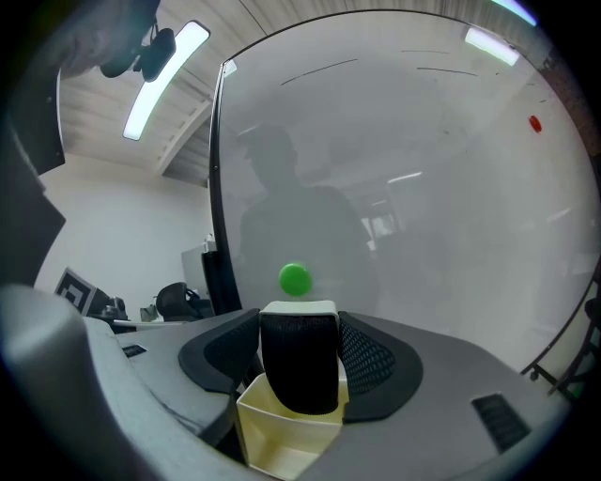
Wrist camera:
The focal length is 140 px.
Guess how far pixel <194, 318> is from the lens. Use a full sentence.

The camera is separated from pixel <194, 318> by 55.4 cm.

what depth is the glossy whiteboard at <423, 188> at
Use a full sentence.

The camera's distance to the glossy whiteboard at <423, 188> comes out to 10.0 cm.

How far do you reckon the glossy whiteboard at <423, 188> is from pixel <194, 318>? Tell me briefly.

Straight-line distance, the glossy whiteboard at <423, 188> to pixel <194, 318>: 88.1 cm.

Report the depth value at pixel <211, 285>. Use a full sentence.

Pixel <211, 285> is at a depth of 15.1 cm.

